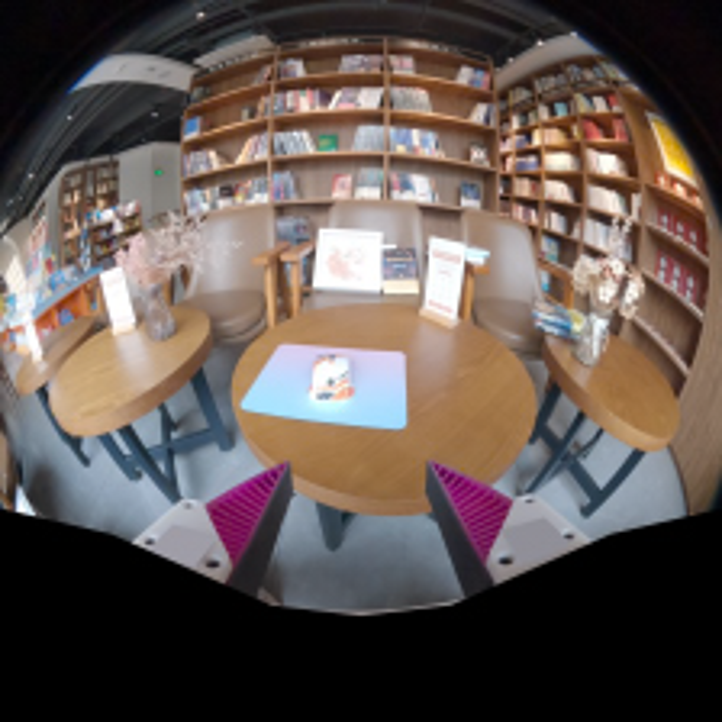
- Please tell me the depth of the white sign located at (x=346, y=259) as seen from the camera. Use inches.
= 45.9
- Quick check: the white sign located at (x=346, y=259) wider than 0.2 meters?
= Yes.
